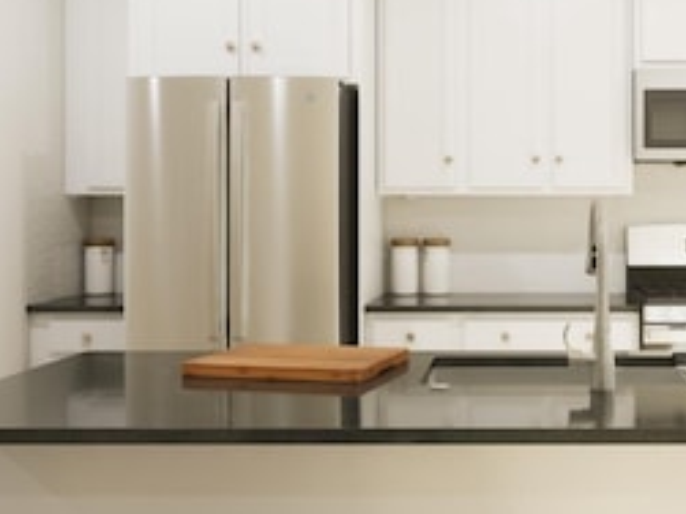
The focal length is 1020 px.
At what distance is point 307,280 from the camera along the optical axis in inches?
160

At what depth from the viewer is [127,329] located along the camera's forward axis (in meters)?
4.19

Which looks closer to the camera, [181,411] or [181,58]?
[181,411]

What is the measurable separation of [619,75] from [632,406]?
2723 mm

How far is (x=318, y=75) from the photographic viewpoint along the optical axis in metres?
4.33

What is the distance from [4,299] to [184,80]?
1167 millimetres

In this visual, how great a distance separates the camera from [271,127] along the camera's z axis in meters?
4.05

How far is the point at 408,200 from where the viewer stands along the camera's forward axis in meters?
4.95

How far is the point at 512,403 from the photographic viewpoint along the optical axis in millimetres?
2044

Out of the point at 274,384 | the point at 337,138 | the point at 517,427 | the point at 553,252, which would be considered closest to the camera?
the point at 517,427

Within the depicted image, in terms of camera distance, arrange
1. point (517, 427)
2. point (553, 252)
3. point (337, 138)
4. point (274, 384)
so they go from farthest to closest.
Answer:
1. point (553, 252)
2. point (337, 138)
3. point (274, 384)
4. point (517, 427)

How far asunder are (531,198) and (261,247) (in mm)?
1455

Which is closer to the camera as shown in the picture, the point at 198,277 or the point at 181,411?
the point at 181,411

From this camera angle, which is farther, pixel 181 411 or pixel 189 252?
pixel 189 252

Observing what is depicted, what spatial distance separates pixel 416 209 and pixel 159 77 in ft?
4.58

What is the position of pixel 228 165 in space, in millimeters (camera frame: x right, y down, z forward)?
(-429, -356, 4065)

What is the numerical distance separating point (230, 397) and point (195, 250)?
6.40ft

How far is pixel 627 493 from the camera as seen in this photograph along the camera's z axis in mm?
2085

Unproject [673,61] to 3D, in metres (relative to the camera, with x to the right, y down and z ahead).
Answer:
(1.44, -0.85, 4.28)

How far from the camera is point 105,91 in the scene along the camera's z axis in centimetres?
485

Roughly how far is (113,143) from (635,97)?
2.35 meters

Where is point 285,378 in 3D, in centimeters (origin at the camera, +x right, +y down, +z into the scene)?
(-12, 27, 232)

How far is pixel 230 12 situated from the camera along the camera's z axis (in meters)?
4.38
